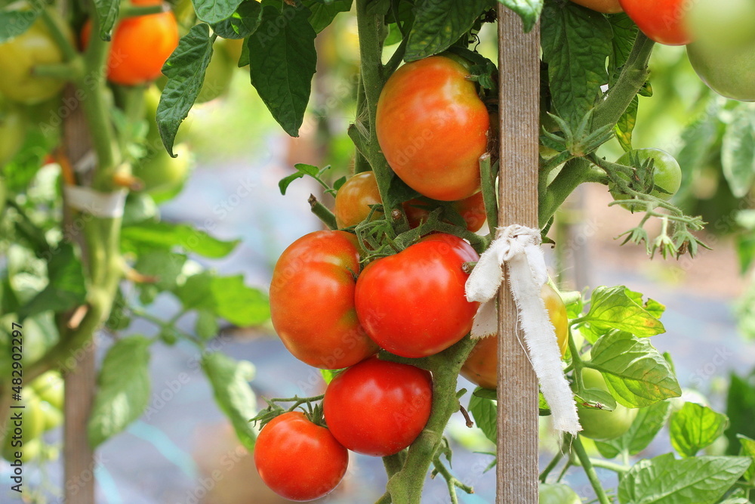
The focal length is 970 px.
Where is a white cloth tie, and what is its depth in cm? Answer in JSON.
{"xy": [529, 312], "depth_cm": 54.4}
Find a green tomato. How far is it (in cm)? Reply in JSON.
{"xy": [602, 417], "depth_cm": 66.5}
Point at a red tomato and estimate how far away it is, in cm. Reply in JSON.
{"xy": [433, 128], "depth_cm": 53.6}
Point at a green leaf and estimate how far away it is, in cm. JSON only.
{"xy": [183, 81], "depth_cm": 55.9}
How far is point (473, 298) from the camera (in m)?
0.538
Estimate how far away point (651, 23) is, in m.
0.504
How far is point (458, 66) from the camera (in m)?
0.553
